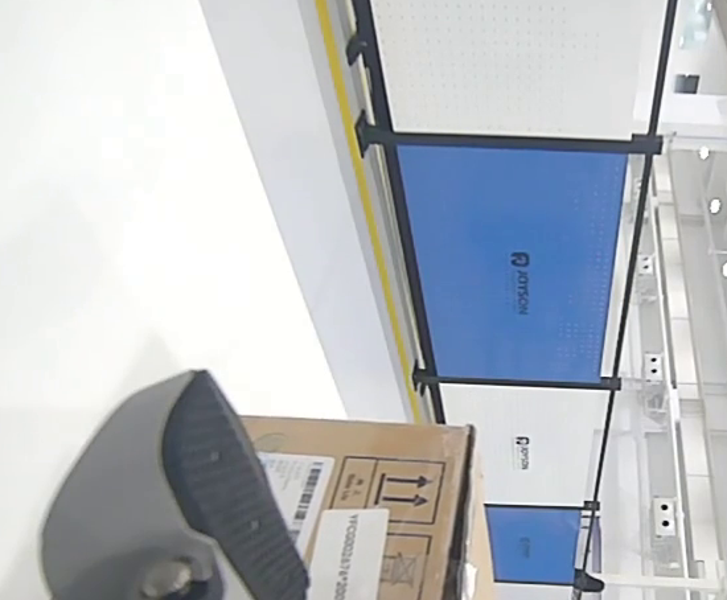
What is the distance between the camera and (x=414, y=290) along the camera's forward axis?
310.6cm

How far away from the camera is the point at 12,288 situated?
0.276m

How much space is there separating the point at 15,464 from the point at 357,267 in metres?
2.361

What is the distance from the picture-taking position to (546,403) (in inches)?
135.54

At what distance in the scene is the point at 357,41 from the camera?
2.404 metres

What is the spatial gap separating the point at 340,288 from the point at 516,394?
1.449 meters

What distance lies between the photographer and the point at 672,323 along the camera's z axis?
6600 mm

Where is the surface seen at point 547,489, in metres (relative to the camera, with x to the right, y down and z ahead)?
(1.195, 1.255, 3.984)

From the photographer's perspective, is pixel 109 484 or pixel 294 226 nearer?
pixel 109 484

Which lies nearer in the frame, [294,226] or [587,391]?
[294,226]

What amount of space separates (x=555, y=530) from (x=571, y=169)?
2.842 metres

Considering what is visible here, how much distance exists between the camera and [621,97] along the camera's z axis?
88.03 inches

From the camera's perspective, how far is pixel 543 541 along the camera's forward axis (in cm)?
434.6

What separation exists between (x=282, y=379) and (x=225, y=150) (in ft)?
0.532

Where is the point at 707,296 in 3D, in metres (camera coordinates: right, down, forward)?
(3.867, -0.106, 6.627)

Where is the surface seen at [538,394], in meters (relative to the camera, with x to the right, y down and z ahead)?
(0.957, 0.515, 3.413)

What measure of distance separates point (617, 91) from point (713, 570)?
540.9 cm

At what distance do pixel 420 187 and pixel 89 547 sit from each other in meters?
2.688

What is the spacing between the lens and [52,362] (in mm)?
293

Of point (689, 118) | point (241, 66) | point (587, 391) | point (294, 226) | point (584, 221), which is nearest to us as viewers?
point (241, 66)

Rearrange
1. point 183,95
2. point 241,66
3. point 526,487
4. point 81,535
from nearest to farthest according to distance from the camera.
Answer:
1. point 81,535
2. point 183,95
3. point 241,66
4. point 526,487

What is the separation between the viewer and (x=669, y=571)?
5.588 meters

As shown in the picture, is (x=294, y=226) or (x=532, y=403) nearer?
(x=294, y=226)
